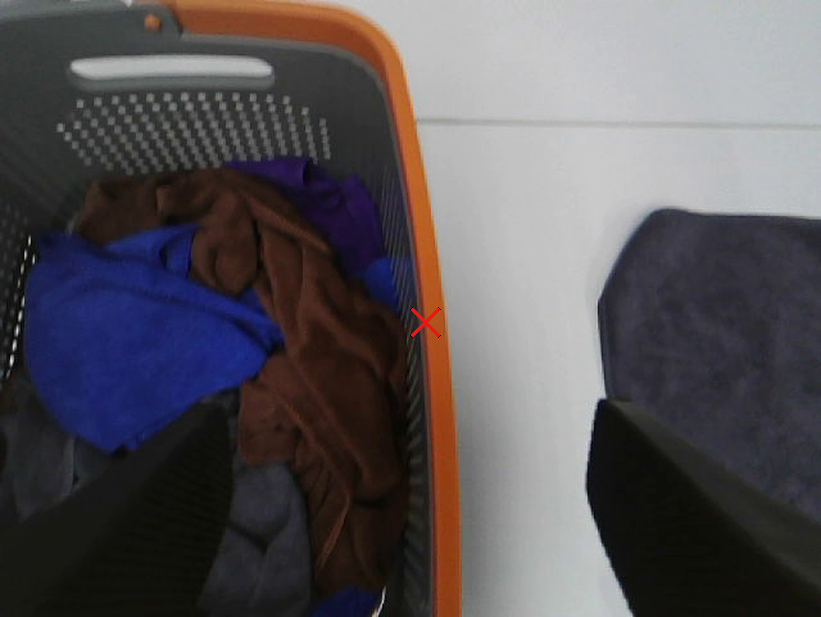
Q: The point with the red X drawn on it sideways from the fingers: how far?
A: right by 10 mm
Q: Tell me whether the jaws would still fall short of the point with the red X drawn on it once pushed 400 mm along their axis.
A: no
